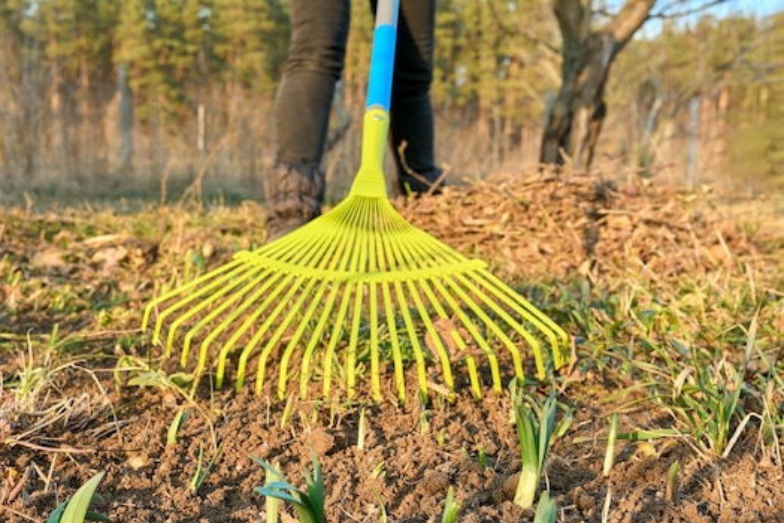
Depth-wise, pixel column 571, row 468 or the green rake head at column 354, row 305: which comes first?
It looks like pixel column 571, row 468 is nearer.
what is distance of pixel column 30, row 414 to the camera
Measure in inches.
About 34.5 inches from the camera.
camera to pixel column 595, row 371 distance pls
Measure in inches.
Looks like 40.3 inches.
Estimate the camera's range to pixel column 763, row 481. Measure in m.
Its depth is about 0.808 metres.
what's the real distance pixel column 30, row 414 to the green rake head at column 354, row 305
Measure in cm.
Around 33.9 centimetres, point to point.
